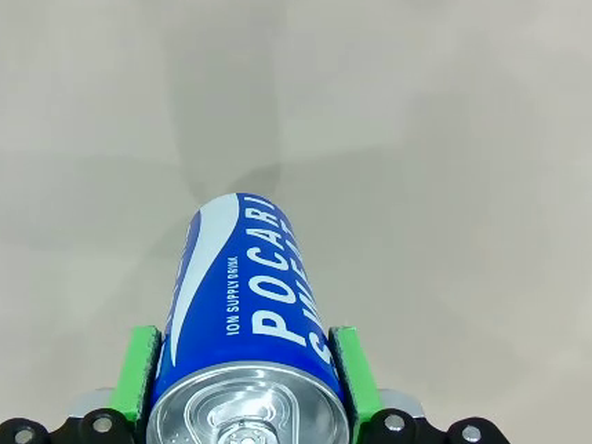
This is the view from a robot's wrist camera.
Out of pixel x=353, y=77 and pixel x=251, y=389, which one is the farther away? pixel x=353, y=77
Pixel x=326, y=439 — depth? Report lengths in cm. 11.4
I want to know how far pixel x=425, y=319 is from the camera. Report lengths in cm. 28.9
